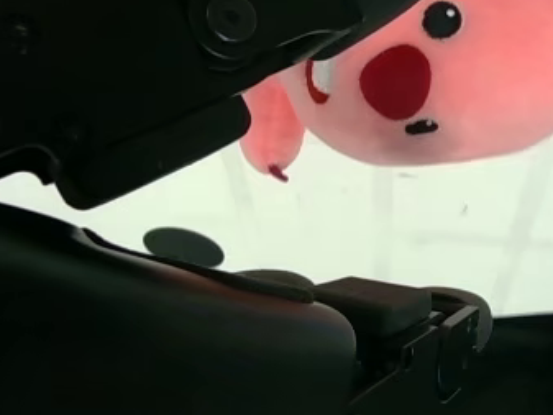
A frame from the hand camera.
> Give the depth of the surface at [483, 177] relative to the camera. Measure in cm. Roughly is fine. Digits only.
36
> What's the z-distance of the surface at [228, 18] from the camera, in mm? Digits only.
86
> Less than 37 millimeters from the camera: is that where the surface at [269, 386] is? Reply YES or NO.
NO
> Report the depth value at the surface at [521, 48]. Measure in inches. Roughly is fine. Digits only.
6
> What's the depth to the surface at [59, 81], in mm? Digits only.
77
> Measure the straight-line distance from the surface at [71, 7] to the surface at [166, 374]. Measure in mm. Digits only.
42
